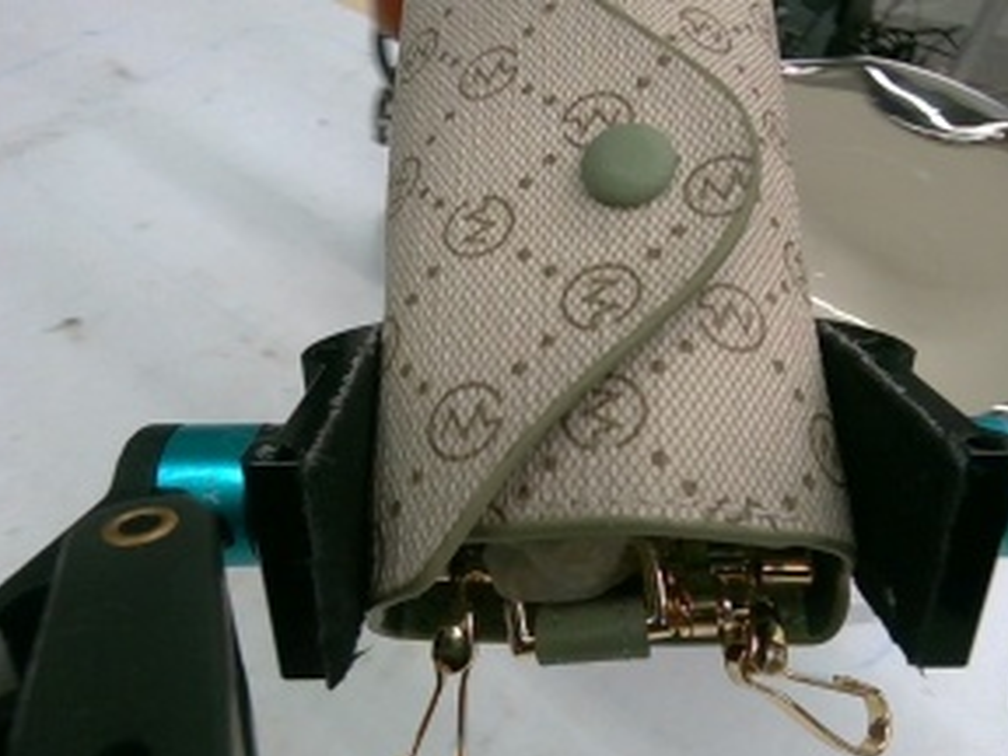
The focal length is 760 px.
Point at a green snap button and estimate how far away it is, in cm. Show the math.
Pixel: (628, 162)
Opposite edges: (582, 164), (677, 164)
Size in pixels = 677 - 582 = 95 px
Real size ~ 1.1 cm
Depth = focal length * real size / size in pixels = 760 * 1.1 / 95 = 8.8 cm
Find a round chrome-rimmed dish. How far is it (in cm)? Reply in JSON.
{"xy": [957, 253], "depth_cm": 23.9}
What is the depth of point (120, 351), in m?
0.271
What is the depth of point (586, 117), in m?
0.093
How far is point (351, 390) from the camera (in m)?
0.088
